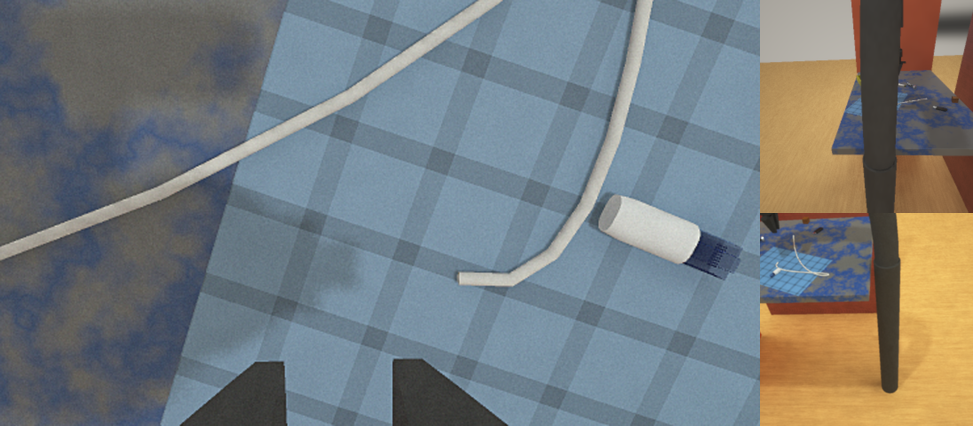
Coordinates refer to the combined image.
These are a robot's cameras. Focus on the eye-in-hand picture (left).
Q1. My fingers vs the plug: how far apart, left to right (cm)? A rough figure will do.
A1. Right: 10 cm

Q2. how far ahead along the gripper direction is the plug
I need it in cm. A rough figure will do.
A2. 9 cm

